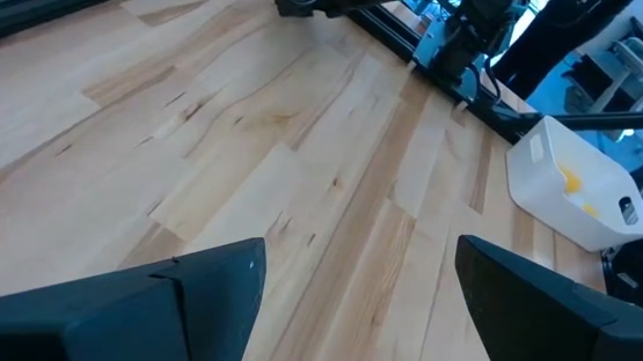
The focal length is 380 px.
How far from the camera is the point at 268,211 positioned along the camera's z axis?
0.341m

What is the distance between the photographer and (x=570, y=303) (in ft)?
0.211

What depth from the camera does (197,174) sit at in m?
0.328

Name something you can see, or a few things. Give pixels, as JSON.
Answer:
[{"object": "white tray", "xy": [574, 185]}]

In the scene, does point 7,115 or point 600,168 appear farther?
point 600,168

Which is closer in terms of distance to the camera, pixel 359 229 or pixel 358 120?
pixel 359 229

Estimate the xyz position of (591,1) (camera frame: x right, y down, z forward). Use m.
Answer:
(1.156, -0.766, 1.587)

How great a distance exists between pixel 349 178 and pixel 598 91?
2409 mm

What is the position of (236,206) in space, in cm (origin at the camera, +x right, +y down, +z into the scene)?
(-7.4, 2.3, 32.9)

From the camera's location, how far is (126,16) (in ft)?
1.284

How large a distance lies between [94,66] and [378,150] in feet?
1.005

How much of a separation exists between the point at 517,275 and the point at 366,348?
26.3 centimetres

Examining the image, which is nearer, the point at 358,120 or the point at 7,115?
the point at 7,115

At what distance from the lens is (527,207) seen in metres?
0.537

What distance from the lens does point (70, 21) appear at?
1.166 ft

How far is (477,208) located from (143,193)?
1.308ft

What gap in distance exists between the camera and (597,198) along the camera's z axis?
1.967ft

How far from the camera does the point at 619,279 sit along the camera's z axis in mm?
552
